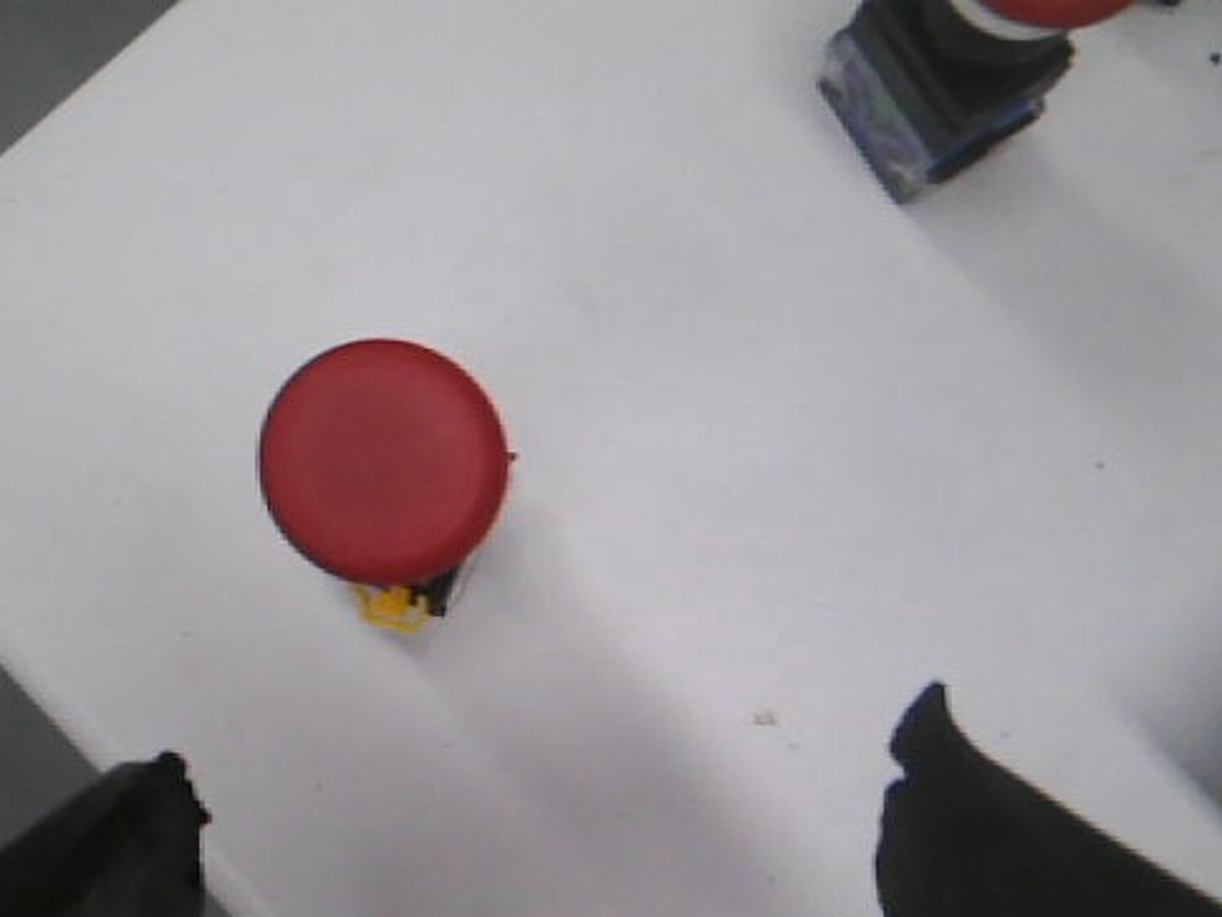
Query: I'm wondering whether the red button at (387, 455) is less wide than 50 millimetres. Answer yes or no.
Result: yes
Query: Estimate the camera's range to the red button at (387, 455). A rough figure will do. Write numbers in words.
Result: one hundred eighty-seven millimetres
